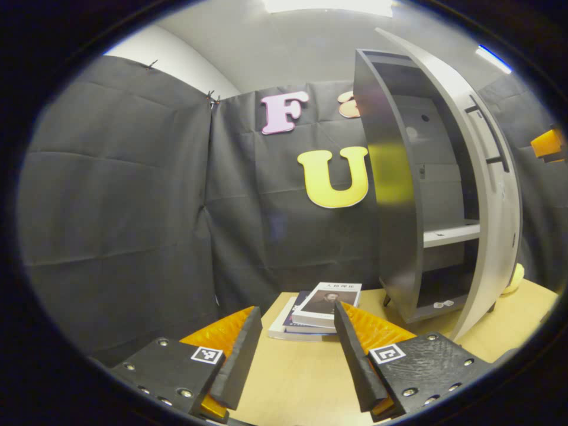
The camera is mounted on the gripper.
From where the picture was taken, the point at (269, 81) is about 208 cm away.
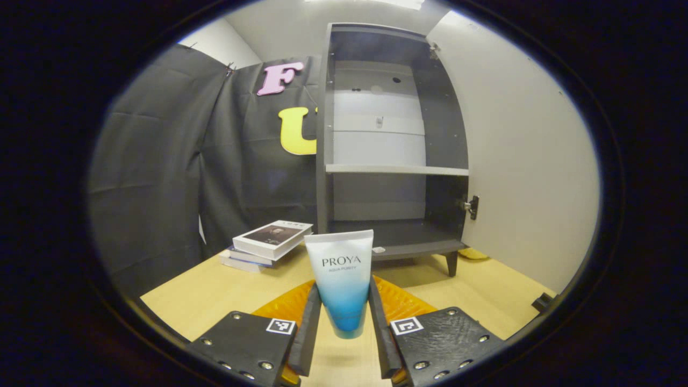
From where the picture was taken, the point at (254, 238) is about 47 cm away.
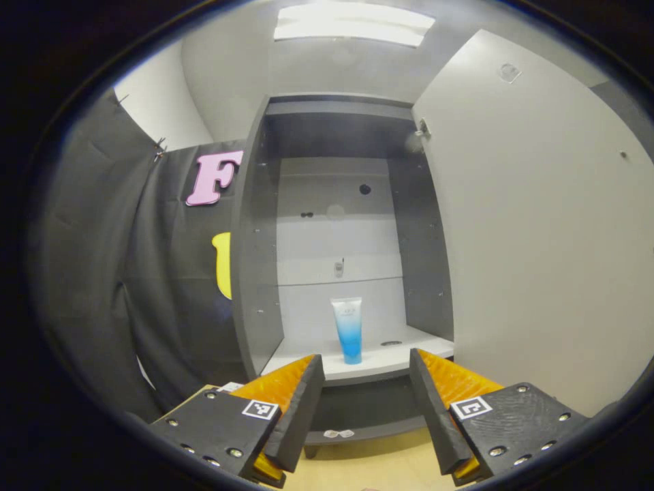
From where the picture was taken, the point at (520, 131) is about 15 cm away.
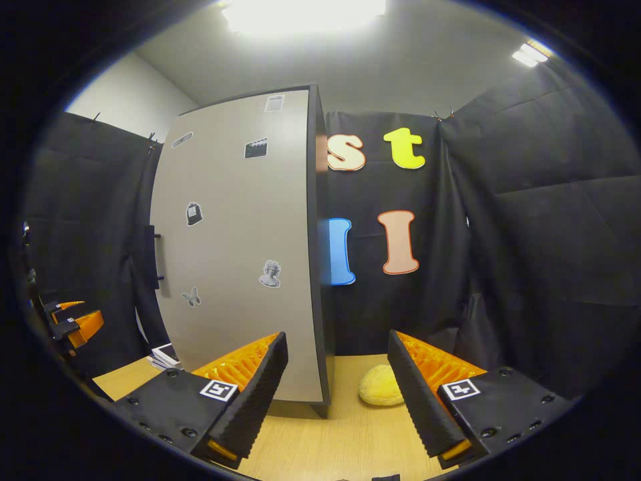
From where the picture was taken, the point at (426, 361) is about 9 cm away.
